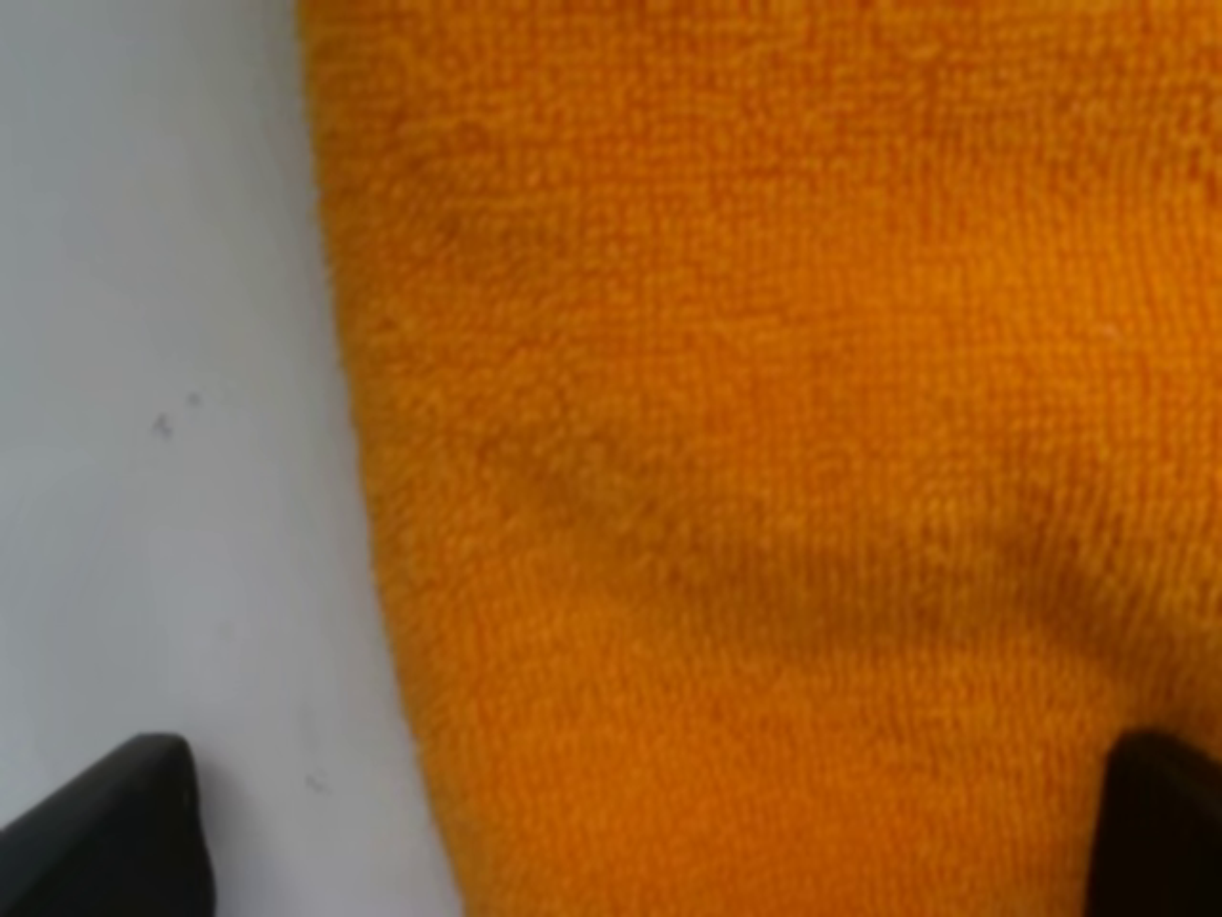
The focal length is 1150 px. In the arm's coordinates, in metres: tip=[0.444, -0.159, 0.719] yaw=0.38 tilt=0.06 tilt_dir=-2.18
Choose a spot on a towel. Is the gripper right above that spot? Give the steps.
Towel: at (783, 329)
Spot straight below the gripper: (651, 762)
Error right in the image: about 0.011 m
Error up in the image: about 0.047 m
Image right, in the arm's axes = (cos(yaw), sin(yaw)) = (cos(0.38), sin(0.38)) = (0.929, 0.371)
Image up, in the arm's axes = (-sin(yaw), cos(yaw)) = (-0.371, 0.929)
Move = error right * image right + error up * image up = 0.011 * (0.929, 0.371) + 0.047 * (-0.371, 0.929) = (-0.007, 0.048) m
Goal = tip + move = (0.444, -0.159) + (-0.007, 0.048) = (0.437, -0.111) m
Length of the move = sqrt((-0.007)^2 + 0.048^2) = 0.049 m
Lined up (within 0.02 m)? 0.049 >= 0.02, so no
